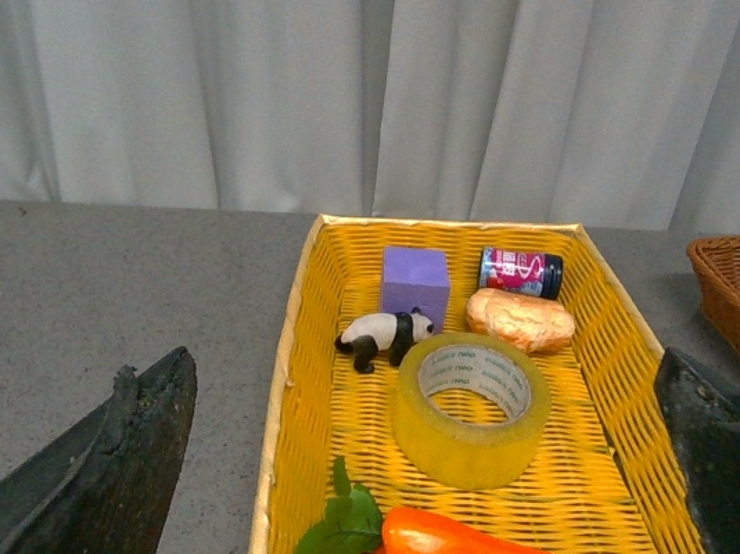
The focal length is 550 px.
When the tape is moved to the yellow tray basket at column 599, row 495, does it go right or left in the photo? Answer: Right
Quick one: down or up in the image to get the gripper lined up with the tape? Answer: Down
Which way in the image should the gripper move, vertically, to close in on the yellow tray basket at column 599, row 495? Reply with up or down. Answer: Down
